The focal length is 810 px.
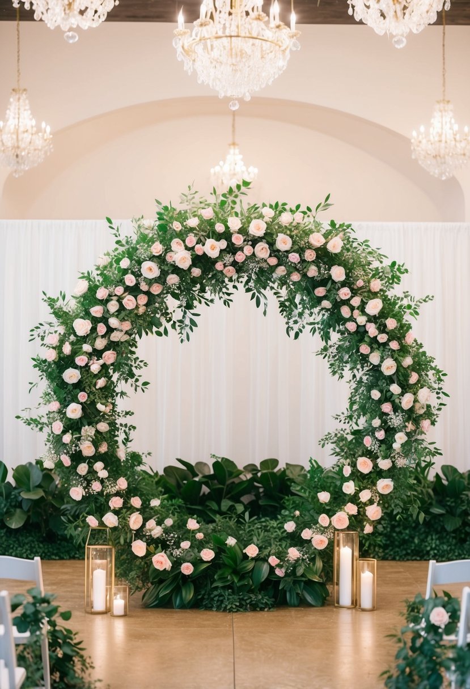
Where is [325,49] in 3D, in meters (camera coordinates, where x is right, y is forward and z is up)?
(0.94, 8.40, 3.05)

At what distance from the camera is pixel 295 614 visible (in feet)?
18.2

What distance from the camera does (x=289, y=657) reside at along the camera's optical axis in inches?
185

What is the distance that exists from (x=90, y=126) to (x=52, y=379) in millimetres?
4054

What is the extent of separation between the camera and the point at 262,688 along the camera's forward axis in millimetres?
4234

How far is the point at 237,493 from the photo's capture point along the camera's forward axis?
7.46 meters

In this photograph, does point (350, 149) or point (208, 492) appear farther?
point (350, 149)

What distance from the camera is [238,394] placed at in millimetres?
7855

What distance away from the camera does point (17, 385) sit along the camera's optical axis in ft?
25.4

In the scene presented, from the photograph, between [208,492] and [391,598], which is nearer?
[391,598]

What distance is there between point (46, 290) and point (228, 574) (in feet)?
11.5

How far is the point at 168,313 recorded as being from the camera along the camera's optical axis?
19.0ft

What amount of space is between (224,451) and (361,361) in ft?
8.01

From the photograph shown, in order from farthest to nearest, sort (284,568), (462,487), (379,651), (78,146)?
(78,146) > (462,487) > (284,568) > (379,651)

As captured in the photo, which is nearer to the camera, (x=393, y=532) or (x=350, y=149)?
(x=393, y=532)

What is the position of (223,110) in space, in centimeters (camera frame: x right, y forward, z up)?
(-13, 904, 260)

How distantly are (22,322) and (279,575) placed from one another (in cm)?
363

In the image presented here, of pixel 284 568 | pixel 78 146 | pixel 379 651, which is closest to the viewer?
pixel 379 651

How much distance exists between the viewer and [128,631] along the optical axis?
5.17m

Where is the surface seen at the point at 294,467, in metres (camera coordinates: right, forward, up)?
(0.56, 7.58, -1.15)

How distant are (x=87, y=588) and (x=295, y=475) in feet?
8.15

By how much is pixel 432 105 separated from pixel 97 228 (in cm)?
370

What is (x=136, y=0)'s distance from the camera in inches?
317
